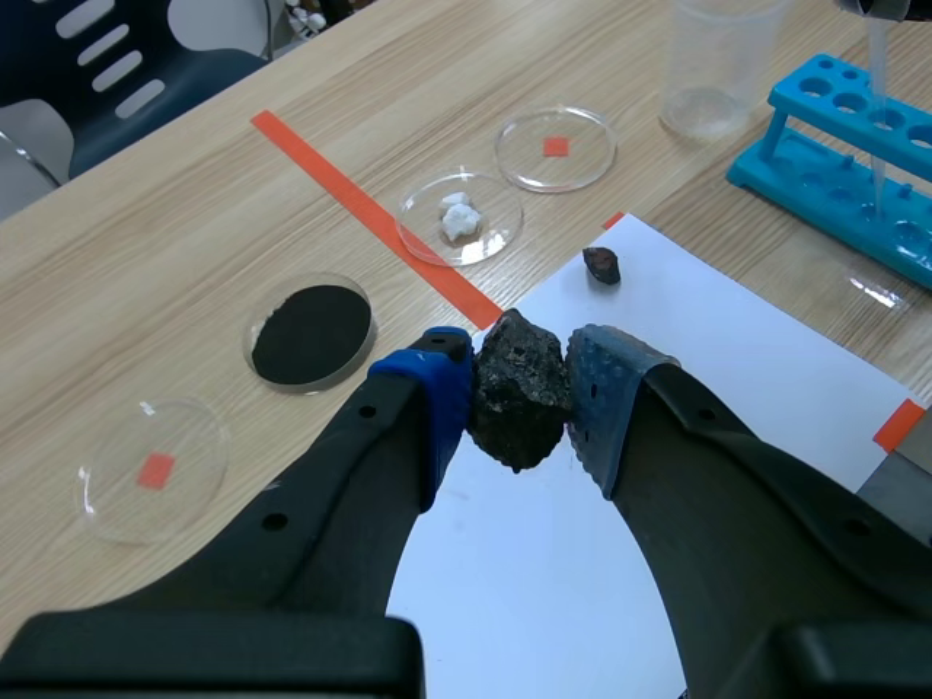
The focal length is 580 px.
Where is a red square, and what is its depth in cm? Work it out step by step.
Location: (153, 476)
Endpoints: (147, 488), (164, 454)
Span in the image = sqrt((164 - 147)^2 + (488 - 454)^2) = 38 px
True span ≈ 2.2 cm
Distance = focal length * true span / span in the image = 580 * 2.2 / 38 = 33.6 cm
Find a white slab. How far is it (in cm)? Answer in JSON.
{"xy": [526, 586], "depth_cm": 28.5}
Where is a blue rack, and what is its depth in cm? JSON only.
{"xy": [813, 181], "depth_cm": 37.6}
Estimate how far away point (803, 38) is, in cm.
47.1
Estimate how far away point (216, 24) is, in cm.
158.2
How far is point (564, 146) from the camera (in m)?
0.442
